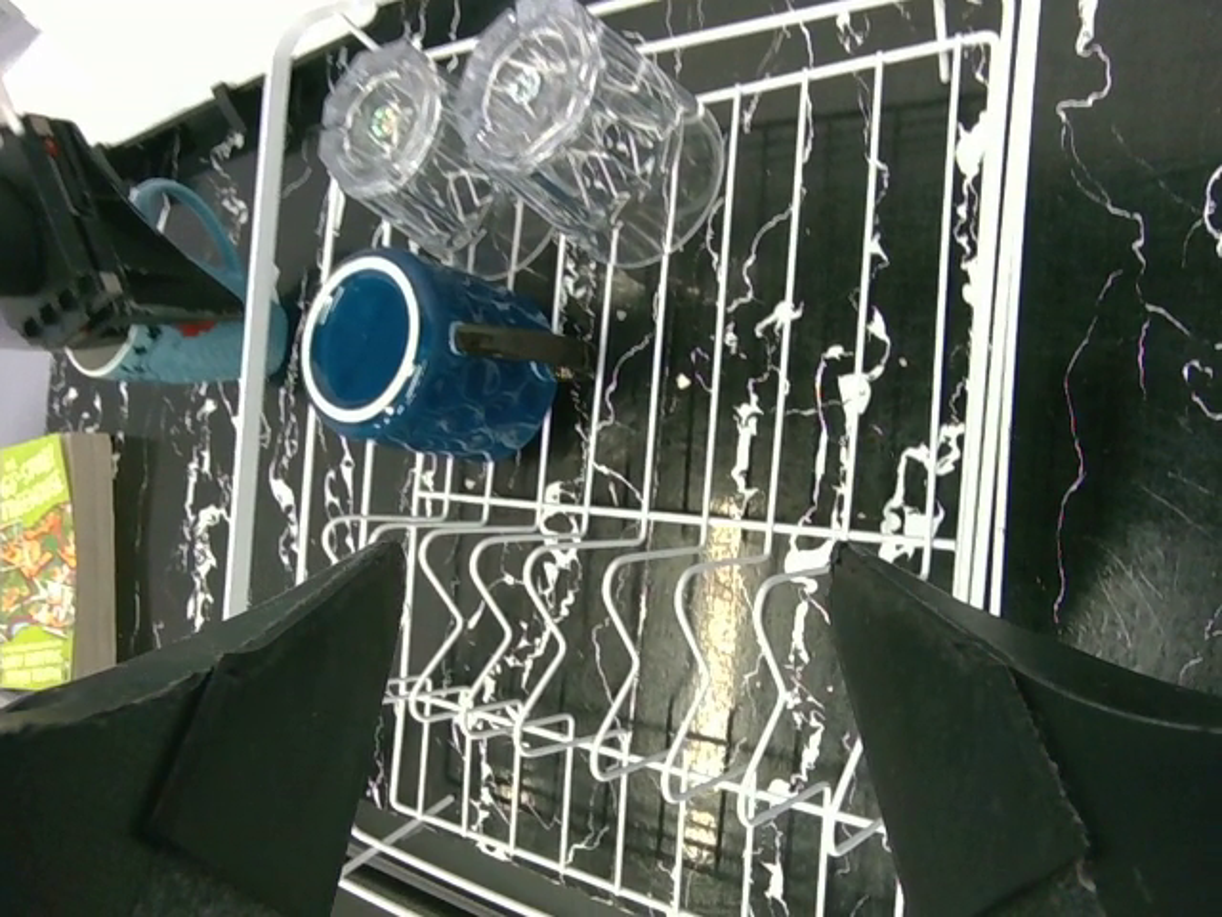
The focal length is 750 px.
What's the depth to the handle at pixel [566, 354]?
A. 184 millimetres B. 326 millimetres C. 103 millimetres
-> B. 326 millimetres
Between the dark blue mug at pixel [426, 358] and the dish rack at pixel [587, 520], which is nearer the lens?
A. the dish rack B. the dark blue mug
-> B. the dark blue mug
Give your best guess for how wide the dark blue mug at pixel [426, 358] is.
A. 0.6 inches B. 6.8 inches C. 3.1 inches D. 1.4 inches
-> C. 3.1 inches
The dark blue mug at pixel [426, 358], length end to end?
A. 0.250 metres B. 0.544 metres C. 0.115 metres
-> C. 0.115 metres
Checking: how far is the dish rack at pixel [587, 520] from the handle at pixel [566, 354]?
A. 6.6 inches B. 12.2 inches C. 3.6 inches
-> C. 3.6 inches
